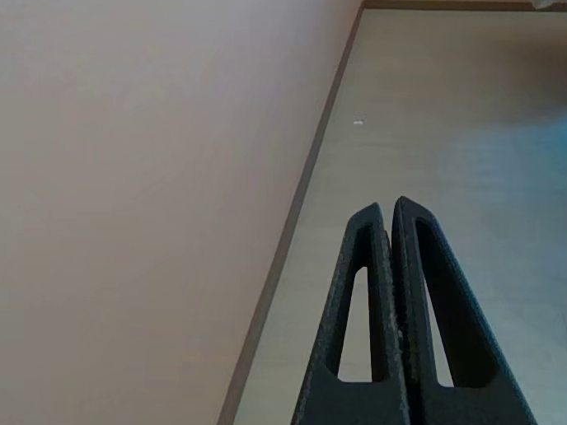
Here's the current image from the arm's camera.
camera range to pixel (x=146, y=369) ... 572 mm
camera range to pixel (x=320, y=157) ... 1480 mm
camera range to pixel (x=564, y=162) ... 1367 mm
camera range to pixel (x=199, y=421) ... 729 mm
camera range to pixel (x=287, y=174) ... 1185 mm
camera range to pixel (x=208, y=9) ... 708 mm
